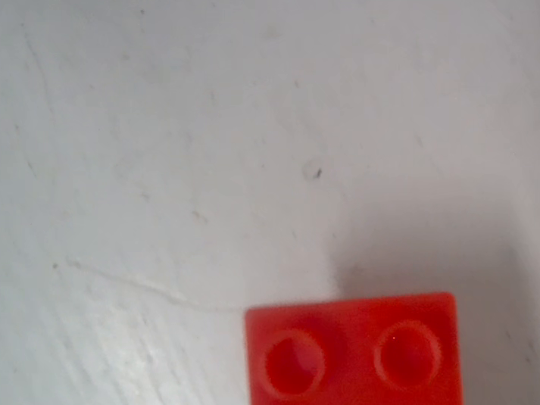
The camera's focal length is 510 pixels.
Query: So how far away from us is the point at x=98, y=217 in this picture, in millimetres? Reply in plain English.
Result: The distance between the lens and the point at x=98, y=217 is 121 millimeters.
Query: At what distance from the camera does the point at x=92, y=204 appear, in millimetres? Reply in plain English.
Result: The camera is separated from the point at x=92, y=204 by 121 millimeters.
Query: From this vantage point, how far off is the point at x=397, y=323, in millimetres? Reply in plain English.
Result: From the lens, the point at x=397, y=323 is about 69 millimeters away.
